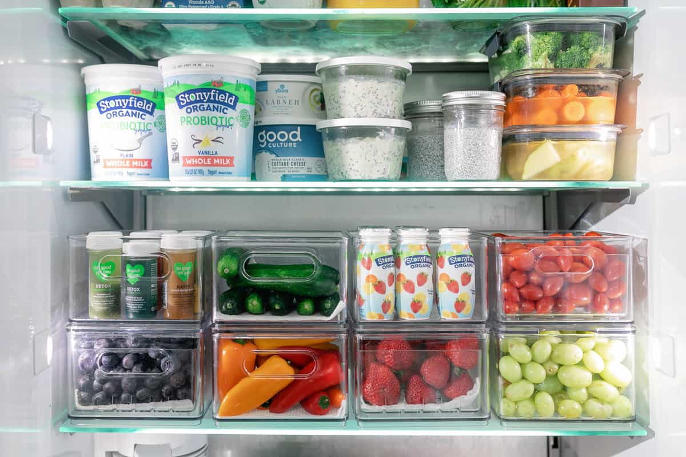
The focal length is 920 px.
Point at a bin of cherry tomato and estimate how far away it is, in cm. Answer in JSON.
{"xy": [562, 277], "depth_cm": 106.8}
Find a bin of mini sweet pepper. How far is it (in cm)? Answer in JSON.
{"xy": [279, 374], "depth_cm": 107.5}
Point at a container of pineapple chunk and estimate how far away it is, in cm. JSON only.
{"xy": [559, 152], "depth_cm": 107.2}
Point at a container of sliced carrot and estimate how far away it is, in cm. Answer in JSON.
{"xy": [561, 96], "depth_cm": 107.3}
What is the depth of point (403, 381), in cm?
108.0
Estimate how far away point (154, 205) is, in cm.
127.5
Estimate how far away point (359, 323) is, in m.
1.080
